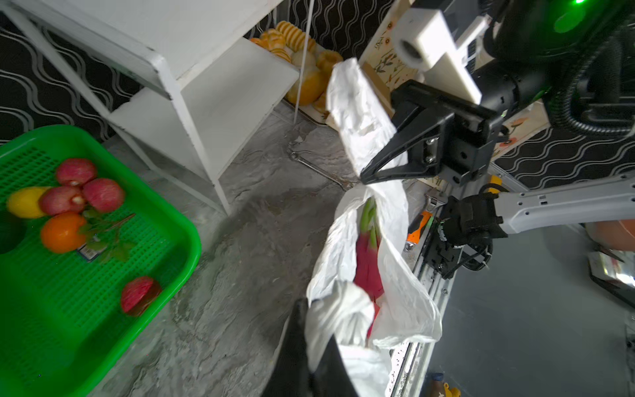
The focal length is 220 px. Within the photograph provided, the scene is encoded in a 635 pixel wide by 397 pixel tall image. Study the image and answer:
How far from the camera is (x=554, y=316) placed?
1.703 ft

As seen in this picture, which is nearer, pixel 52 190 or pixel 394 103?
pixel 394 103

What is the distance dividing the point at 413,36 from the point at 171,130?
36.3 cm

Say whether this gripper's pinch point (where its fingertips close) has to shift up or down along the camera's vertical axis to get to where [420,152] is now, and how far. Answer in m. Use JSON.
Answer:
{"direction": "up", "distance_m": 0.081}

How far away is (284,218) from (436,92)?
1.239 ft

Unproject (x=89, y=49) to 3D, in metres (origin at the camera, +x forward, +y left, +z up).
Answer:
(0.193, 0.194, 0.111)

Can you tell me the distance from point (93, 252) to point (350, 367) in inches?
20.11

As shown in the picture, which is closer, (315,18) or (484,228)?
(484,228)

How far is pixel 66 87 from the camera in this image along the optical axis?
418mm

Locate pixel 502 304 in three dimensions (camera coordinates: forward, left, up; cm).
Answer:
(50.9, -43.7, -25.5)

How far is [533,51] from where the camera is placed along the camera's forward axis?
0.598ft

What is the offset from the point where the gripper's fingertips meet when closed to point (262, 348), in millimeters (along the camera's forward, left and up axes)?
(306, 89, -224)

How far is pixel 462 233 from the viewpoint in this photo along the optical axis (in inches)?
18.66

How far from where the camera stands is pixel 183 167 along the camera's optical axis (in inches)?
13.51

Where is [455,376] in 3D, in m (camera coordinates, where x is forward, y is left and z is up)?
(0.434, -0.280, -0.349)

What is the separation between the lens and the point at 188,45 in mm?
209

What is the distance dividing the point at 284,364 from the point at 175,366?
44.1cm

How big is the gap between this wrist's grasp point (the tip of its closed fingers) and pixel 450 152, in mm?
190

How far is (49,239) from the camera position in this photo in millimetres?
358

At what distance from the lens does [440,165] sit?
21.9 centimetres

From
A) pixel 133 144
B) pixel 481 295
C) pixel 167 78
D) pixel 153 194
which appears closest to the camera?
pixel 167 78

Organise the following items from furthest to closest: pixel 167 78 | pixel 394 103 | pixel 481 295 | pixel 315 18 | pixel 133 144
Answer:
pixel 315 18 → pixel 481 295 → pixel 133 144 → pixel 394 103 → pixel 167 78

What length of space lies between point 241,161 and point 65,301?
1.244ft

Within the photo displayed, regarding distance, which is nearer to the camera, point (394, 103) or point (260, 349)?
point (394, 103)

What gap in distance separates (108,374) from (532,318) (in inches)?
33.11

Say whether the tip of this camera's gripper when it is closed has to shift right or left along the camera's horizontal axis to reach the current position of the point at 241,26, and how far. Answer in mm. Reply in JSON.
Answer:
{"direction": "left", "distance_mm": 74}

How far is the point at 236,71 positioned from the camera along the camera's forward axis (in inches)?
17.12
